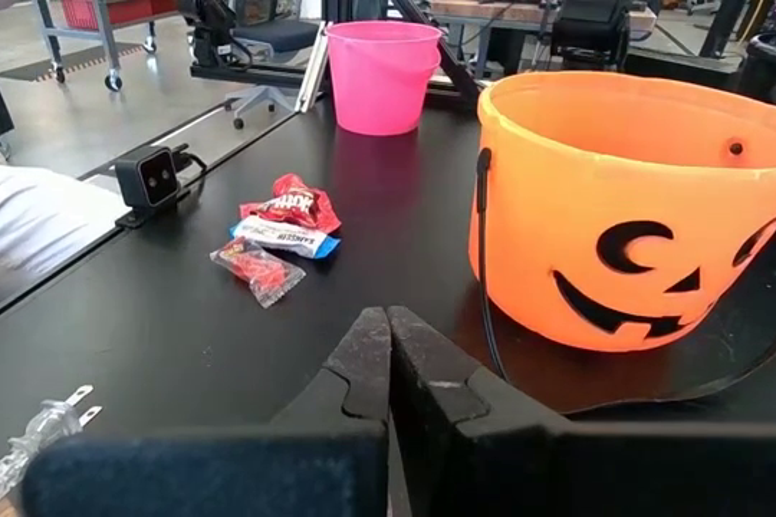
Is the orange bucket at pixel <644, 184> right or left of the gripper's fingertips from this viewpoint?
right
Is the orange bucket at pixel <644, 184> to the right of the red candy packet at pixel <270, 275> or to the left of it, in the image?
right
To be placed on the orange bucket at pixel <644, 184>, does the red candy packet at pixel <270, 275> have to go down or up in the frame?
up
Is the red candy packet at pixel <270, 275> positioned nearer to the camera than the orange bucket at pixel <644, 184>, or farther away from it? Answer with closer or farther.
farther
